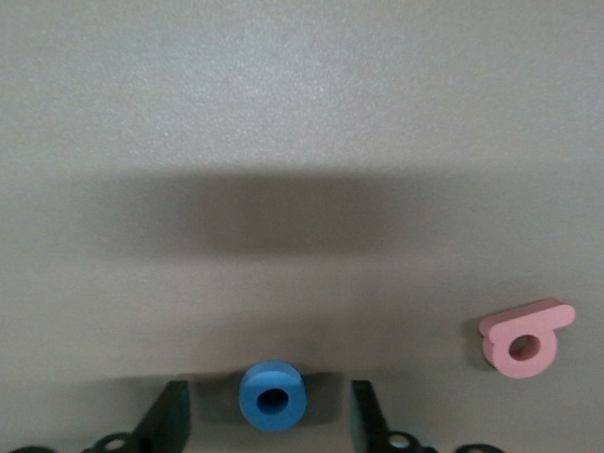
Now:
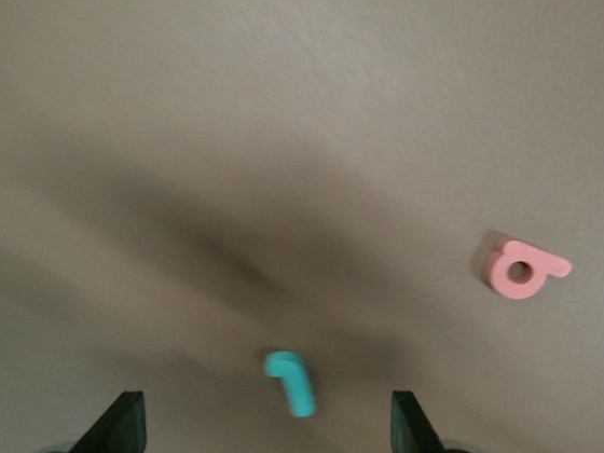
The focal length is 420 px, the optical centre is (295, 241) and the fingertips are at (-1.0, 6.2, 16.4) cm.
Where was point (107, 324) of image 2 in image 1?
out of view
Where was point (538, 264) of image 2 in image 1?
[537, 329]
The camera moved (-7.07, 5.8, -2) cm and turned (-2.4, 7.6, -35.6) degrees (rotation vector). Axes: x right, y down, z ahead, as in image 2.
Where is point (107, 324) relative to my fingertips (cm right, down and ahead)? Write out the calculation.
Match in image 1: out of view, so can't triangulate
Depth ~ 19.5 cm
Right of the camera = (x - centre x) * depth / focal length = (107 - 295) * 19.5 / 420 = -8.7 cm
Down from the camera = (y - centre y) * depth / focal length = (324 - 241) * 19.5 / 420 = 3.9 cm
Offset = (right, down, depth) - fingertips = (-8.7, 3.9, 19.5) - (-1.0, 6.2, 16.4) = (-7.7, -2.3, 3.1) cm
Would closing now pinch that exact spot? no
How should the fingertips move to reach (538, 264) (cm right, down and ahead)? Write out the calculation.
Match in image 1: (537, 329)
Lens distortion: small
With the camera's turn undone = (537, 329) rotated by (2.4, -7.6, 35.6) degrees = (385, 408)
Shift in x = 385 - 538 = -153 px
Pixels from centre = 385 - 295 = 90 px
Depth = (focal length * move right - pixels from centre * move ahead) / shift = (420 * (-7.07) - 90 * (-2)) / (-153) = (-2969.4 - (-180)) / (-153) = -2789.4 / (-153) = 18.2 cm
Right of the camera ~ 10.7 cm
Down from the camera ~ 1.0 cm
Offset = (right, down, depth) - fingertips = (10.7, 1.0, 18.2) - (-1.0, 6.2, 16.4) = (11.7, -5.2, 1.8) cm
Would closing now pinch that exact spot? no
